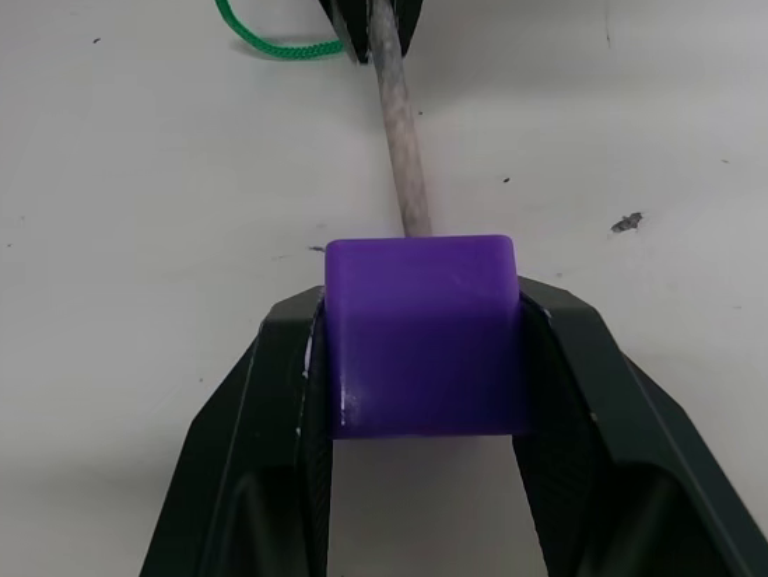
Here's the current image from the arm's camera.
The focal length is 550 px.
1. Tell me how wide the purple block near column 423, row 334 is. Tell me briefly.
0.028 metres, roughly.
